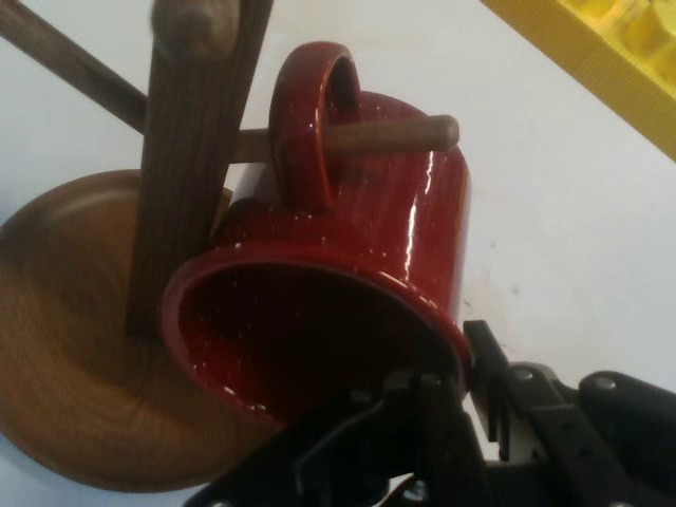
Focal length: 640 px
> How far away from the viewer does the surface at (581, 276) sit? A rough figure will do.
Close to 403 millimetres.
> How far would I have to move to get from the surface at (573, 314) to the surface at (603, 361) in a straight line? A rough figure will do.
Approximately 32 millimetres.
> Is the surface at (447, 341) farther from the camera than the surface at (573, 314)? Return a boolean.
False
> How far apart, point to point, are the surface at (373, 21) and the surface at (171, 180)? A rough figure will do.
~307 millimetres
